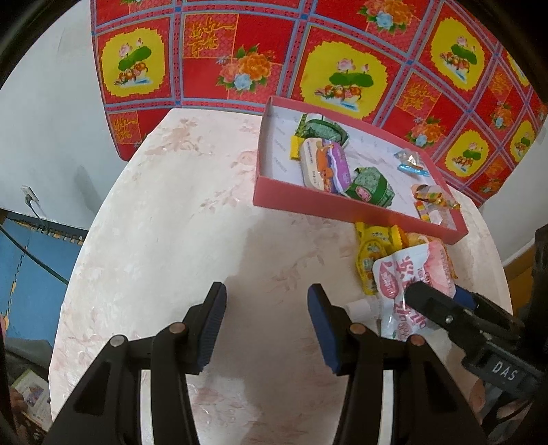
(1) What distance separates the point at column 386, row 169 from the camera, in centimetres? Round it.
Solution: 25
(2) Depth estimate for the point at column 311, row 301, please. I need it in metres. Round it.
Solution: 0.11
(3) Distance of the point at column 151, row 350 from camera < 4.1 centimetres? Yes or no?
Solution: No
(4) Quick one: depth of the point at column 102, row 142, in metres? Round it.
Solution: 0.29
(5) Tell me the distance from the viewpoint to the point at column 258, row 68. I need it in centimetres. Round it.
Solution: 20
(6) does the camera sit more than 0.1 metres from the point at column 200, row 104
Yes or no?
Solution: Yes
